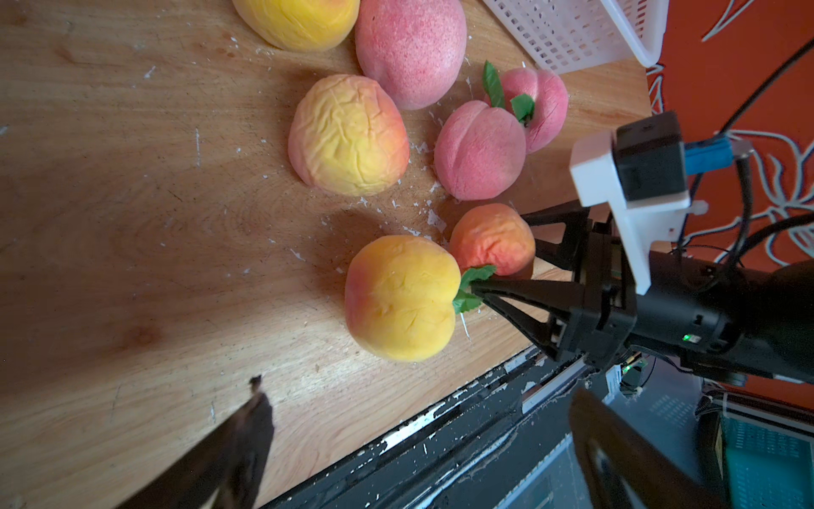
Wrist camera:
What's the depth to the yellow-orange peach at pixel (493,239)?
roughly 0.205 metres
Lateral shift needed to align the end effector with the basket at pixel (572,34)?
0.163 metres right
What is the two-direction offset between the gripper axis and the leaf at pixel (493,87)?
0.066 metres right / 0.091 metres up
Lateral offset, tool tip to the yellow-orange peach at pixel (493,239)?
0.059 metres right
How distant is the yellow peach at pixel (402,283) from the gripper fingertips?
roughly 0.072 metres
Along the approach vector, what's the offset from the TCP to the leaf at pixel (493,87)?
roughly 0.197 metres
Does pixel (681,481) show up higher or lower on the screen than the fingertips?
lower
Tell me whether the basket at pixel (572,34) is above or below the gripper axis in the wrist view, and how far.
0.137 metres up
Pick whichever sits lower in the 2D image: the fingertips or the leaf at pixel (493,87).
the fingertips
